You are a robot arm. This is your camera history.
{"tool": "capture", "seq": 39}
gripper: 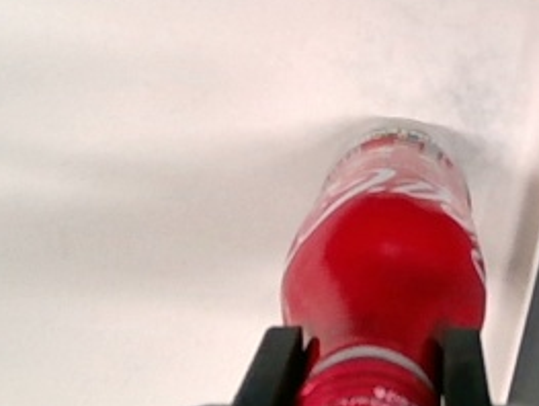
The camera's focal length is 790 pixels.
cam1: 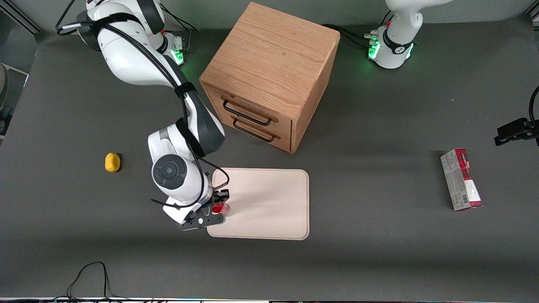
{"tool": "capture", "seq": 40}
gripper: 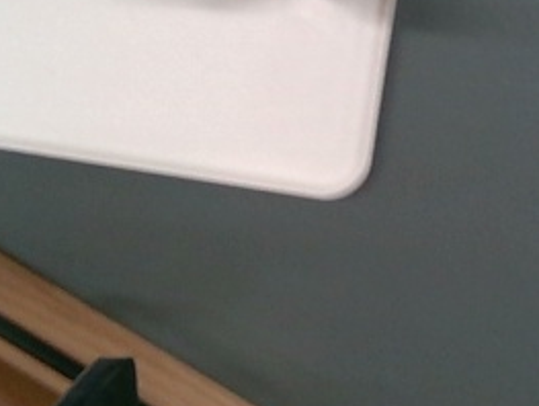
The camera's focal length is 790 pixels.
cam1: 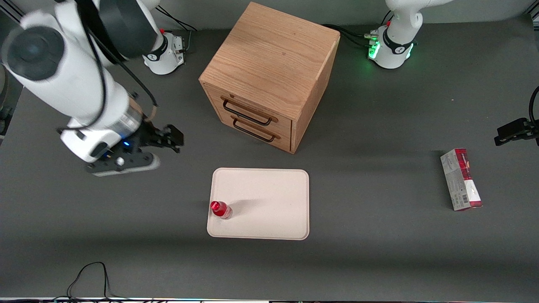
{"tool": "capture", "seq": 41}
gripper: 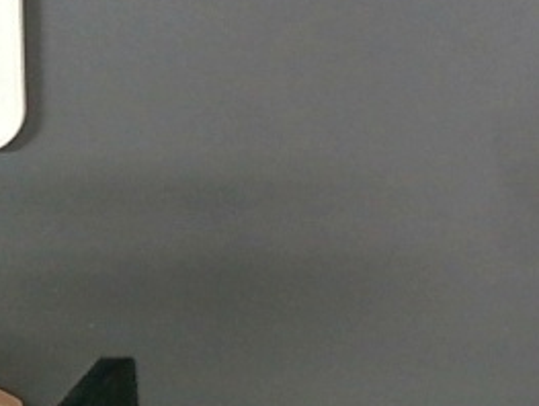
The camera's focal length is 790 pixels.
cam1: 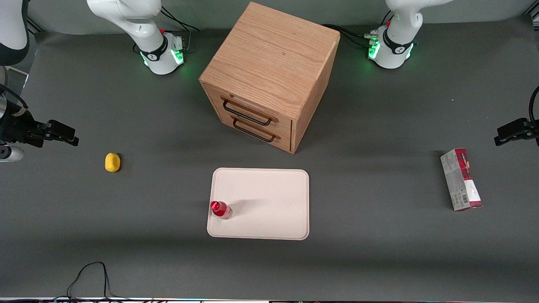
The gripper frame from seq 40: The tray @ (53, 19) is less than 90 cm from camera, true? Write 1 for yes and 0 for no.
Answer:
1
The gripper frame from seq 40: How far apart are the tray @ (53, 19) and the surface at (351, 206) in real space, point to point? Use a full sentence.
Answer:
The 3D distance between the tray @ (53, 19) and the surface at (351, 206) comes to 25.7 cm.
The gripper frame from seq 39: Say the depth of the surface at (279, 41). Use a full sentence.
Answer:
In camera coordinates, the surface at (279, 41) has a depth of 31.1 cm.
